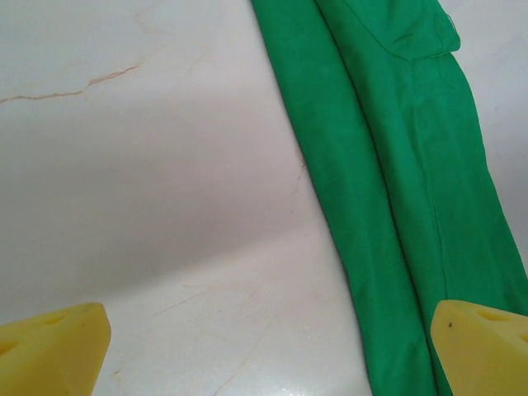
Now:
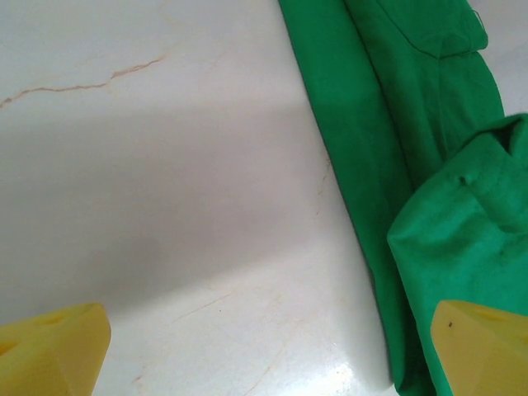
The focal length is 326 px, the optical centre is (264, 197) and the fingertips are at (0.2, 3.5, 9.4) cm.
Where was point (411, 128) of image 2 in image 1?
[385, 131]
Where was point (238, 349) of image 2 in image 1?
[214, 343]
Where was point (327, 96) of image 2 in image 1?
[302, 99]
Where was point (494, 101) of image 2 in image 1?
[468, 102]
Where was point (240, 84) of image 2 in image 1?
[216, 87]
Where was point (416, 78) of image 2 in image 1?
[389, 82]
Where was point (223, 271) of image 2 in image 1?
[200, 267]
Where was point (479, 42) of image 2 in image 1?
[452, 44]
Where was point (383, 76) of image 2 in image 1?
[357, 81]
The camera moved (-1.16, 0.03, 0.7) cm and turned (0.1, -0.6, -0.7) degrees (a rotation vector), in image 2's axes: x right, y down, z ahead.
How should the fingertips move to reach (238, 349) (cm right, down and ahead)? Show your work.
Match in image 1: (214, 343)
Lens distortion: small
With the camera's turn undone = (214, 343) rotated by (-0.1, 0.6, 0.7) degrees = (216, 343)
Shift in x = 216 - 238 = -22 px
Pixels from centre = 216 - 264 = -48 px
Depth = (focal length * move right - pixels from centre * move ahead) / shift = (326 * (-1.16) - (-48) * 0.7) / (-22) = (-378.16 - (-33.6)) / (-22) = -344.56 / (-22) = 15.7 cm
Right of the camera = (x - centre x) * depth / focal length = (238 - 264) * 15.7 / 326 = -1.3 cm
Down from the camera = (y - centre y) * depth / focal length = (349 - 197) * 15.7 / 326 = 7.3 cm
From the fingertips = (right, down, depth) - fingertips = (-1.3, 7.3, 15.7) - (0.2, 3.5, 9.4) = (-1.5, 3.8, 6.3) cm
Between the fingers? no
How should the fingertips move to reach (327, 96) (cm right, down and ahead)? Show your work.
Match in image 1: (302, 99)
Lens distortion: small
With the camera's turn undone = (302, 99) rotated by (-0.1, 0.6, 0.7) degrees = (307, 100)
Shift in x = 307 - 327 = -20 px
Pixels from centre = 307 - 264 = 43 px
Depth = (focal length * move right - pixels from centre * move ahead) / shift = (326 * (-1.16) - 43 * 0.7) / (-20) = (-378.16 - 30.1) / (-20) = -408.26 / (-20) = 20.4 cm
Right of the camera = (x - centre x) * depth / focal length = (327 - 264) * 20.4 / 326 = 3.9 cm
Down from the camera = (y - centre y) * depth / focal length = (96 - 197) * 20.4 / 326 = -6.3 cm
From the fingertips = (right, down, depth) - fingertips = (3.9, -6.3, 20.4) - (0.2, 3.5, 9.4) = (3.7, -9.8, 11.0) cm
Between the fingers? no
